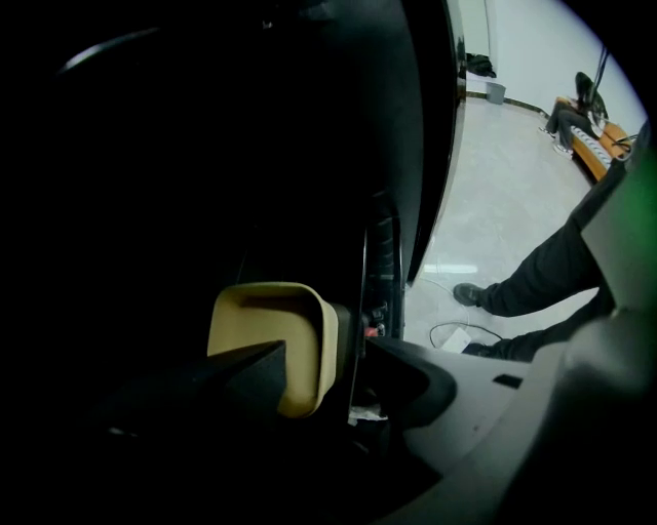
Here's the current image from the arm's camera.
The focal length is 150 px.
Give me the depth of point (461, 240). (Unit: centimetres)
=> roughly 72.2 centimetres
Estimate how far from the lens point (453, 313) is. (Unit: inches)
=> roughly 24.9 inches
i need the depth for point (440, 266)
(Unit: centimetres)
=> roughly 73.1 centimetres
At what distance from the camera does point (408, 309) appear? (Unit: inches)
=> roughly 28.8 inches
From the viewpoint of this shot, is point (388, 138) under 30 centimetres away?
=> yes
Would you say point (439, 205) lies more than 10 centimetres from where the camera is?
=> yes
